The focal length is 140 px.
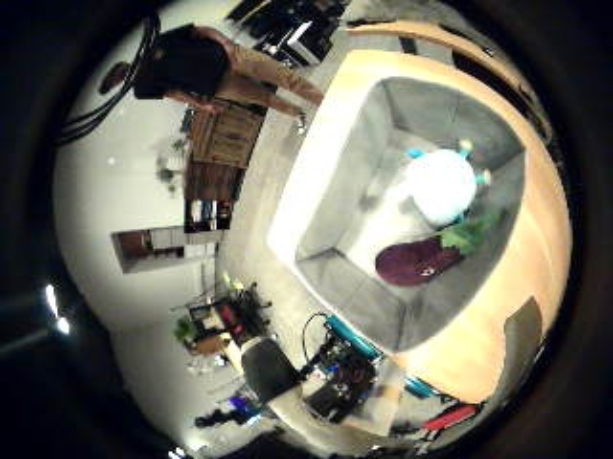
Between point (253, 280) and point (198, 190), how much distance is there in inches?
60.31

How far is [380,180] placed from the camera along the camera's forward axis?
0.896 ft

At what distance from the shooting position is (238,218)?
222.8cm

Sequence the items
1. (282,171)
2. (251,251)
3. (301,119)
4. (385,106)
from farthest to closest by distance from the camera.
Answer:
(251,251) → (282,171) → (301,119) → (385,106)

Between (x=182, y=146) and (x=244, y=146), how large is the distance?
840 millimetres

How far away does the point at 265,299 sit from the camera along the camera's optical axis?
194.5cm

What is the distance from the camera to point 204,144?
53.48 inches

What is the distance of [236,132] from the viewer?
155.6cm

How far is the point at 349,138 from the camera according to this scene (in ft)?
0.546

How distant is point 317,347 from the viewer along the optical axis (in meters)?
1.430

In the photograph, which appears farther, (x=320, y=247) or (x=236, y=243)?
(x=236, y=243)

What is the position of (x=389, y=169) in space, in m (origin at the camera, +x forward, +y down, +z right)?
(0.257, -0.116, 0.172)

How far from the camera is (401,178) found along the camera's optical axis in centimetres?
24.5

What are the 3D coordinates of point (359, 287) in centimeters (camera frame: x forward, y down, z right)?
(25.5, 11.9, 10.4)

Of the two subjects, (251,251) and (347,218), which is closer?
(347,218)

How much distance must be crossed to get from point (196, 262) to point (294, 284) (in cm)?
247.1

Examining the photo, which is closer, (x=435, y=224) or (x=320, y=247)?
(x=435, y=224)

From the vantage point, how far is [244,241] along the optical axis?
2.163 metres

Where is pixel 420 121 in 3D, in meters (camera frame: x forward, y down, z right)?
(0.167, -0.180, 0.199)

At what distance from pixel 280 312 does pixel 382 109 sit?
212.9 cm

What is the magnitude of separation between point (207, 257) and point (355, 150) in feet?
11.618

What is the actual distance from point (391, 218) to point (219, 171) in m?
2.129

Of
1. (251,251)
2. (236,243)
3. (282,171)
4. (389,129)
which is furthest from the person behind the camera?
(236,243)
